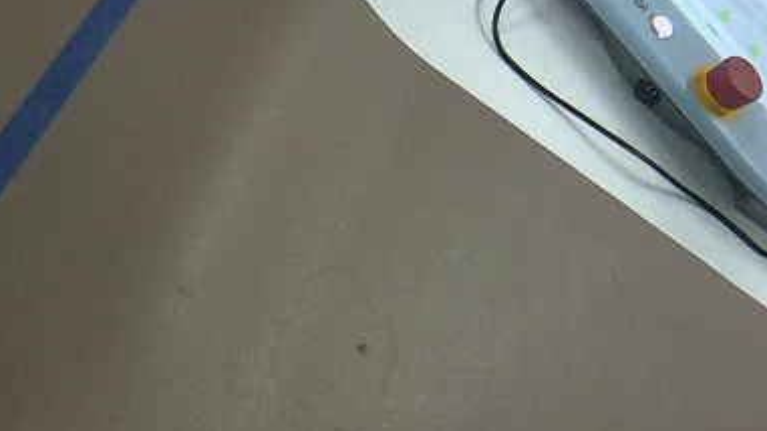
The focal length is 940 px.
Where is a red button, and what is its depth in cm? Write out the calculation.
Position in the image: (733, 81)
Edges: (711, 94), (758, 71)
Size in pixels = sqrt((758 - 711)^2 + (94 - 71)^2) = 52 px
True size ≈ 3.0 cm
Distance from the camera = focal length * true size / size in pixels = 940 * 3.0 / 52 = 54.2 cm
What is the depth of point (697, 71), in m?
0.533
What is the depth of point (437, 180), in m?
0.325
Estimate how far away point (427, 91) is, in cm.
33.8
